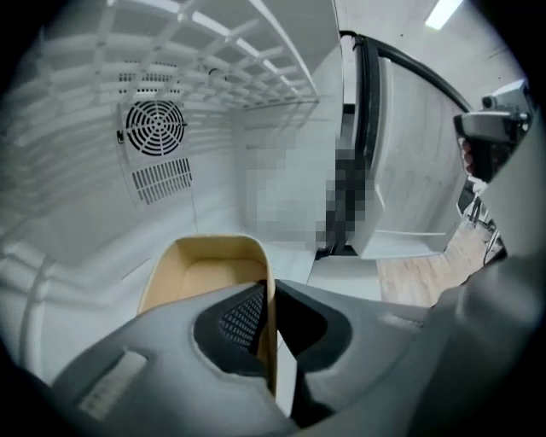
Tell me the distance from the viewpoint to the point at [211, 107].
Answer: The camera is 17.0 centimeters from the point at [211, 107].
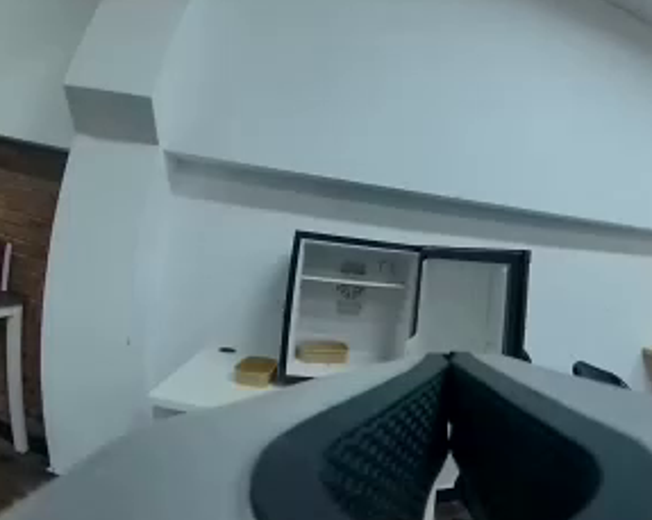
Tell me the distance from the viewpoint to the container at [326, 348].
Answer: The camera is 125.8 centimeters from the container at [326, 348].
